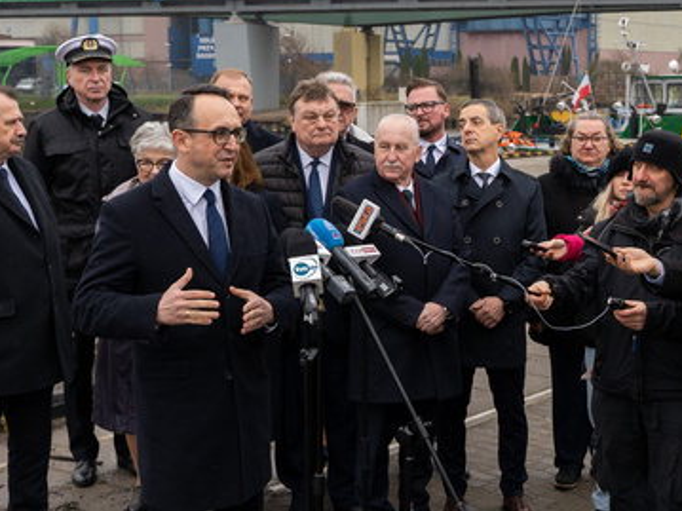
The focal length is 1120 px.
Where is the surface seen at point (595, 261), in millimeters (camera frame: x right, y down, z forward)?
(1151, 24, 4994)

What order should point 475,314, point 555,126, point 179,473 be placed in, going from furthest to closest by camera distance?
point 555,126 > point 475,314 > point 179,473

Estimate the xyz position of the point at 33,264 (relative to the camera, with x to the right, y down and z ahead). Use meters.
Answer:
(-1.39, 0.05, 5.41)

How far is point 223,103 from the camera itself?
156 inches

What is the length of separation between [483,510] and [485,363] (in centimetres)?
83

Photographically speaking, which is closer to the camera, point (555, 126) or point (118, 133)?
point (118, 133)

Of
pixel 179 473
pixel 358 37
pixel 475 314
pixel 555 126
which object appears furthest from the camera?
pixel 358 37

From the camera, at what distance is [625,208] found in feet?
15.2

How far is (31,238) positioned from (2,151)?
0.41 meters

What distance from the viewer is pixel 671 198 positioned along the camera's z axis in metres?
4.55

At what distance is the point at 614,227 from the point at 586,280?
1.38ft

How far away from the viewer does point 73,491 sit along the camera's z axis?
651 centimetres

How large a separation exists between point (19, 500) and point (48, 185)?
5.87 ft

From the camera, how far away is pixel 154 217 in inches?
155

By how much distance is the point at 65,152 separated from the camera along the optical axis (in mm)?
6347

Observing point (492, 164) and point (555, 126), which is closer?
point (492, 164)

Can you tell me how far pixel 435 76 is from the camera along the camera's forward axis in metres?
77.4

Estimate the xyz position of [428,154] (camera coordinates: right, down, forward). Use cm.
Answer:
(50, -57, 640)

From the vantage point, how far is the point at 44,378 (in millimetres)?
5425

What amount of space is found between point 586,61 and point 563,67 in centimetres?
495

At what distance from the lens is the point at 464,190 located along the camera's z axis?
583 cm

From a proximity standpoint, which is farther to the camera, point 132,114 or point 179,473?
point 132,114

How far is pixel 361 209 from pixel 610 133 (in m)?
3.15
